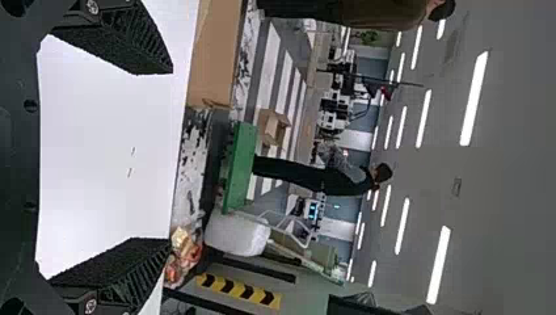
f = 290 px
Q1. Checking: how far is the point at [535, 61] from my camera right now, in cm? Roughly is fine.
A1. approximately 274 cm

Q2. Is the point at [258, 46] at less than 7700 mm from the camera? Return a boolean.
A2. true

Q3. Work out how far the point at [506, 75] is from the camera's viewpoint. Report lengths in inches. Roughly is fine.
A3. approximately 125 in

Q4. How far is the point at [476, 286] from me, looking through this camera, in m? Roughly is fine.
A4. approximately 2.98 m

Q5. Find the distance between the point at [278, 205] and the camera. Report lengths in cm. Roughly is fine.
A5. approximately 583 cm

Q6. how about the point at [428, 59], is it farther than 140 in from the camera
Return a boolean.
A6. true

